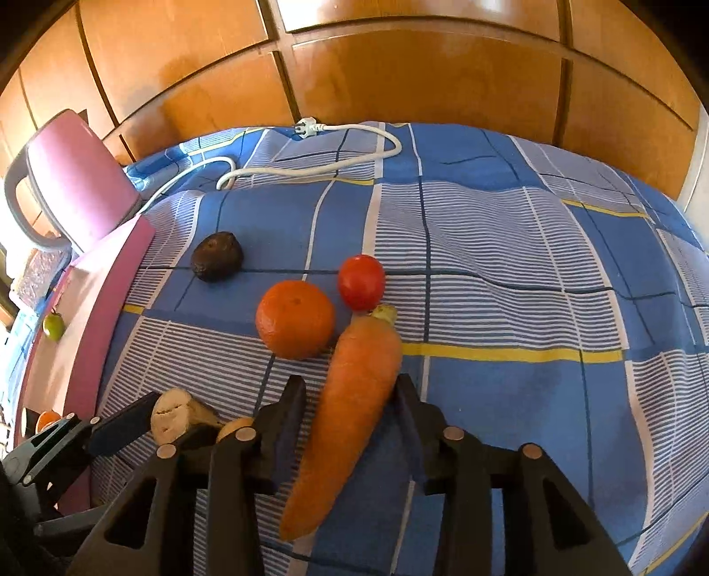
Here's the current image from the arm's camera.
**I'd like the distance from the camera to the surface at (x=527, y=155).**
I'd say 22.7 centimeters.

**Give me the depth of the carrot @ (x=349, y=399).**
10.2 centimeters.

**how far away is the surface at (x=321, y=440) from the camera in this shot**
Close to 9.9 centimeters.

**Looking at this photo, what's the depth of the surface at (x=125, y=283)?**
Maybe 19.2 centimeters.

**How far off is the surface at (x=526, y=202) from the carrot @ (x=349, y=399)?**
Around 20.7 centimeters, point to point.

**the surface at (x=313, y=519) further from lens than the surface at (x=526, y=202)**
No

